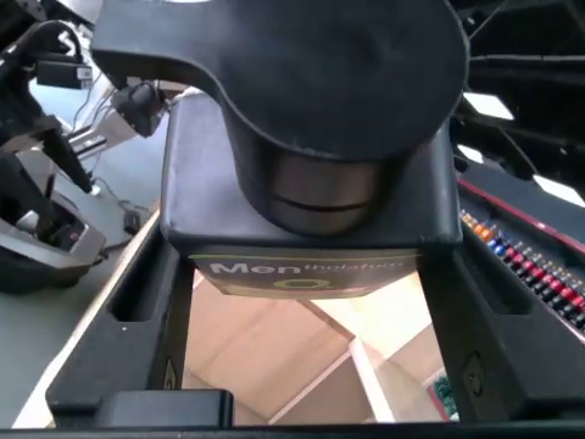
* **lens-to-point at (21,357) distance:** 124.6 cm.
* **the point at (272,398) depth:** 79.2 cm.
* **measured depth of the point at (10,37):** 32.5 cm.
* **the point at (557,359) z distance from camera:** 7.5 cm.
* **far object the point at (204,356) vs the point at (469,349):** The point at (204,356).
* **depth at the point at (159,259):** 9.4 cm.
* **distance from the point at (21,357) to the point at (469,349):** 154.8 cm.
